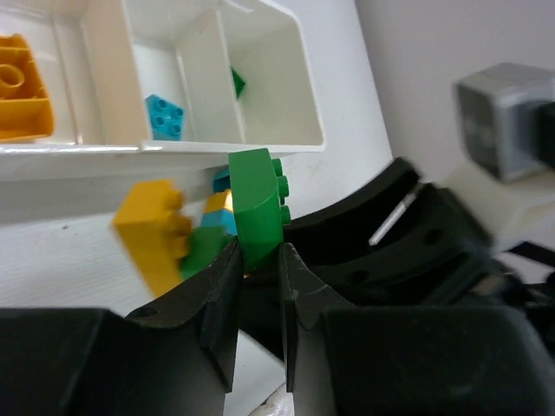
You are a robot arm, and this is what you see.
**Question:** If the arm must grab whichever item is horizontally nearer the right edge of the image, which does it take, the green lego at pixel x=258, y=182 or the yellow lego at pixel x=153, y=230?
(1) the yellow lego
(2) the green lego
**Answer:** (2)

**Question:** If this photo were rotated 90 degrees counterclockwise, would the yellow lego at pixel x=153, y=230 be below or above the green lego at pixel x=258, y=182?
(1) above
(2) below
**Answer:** (2)

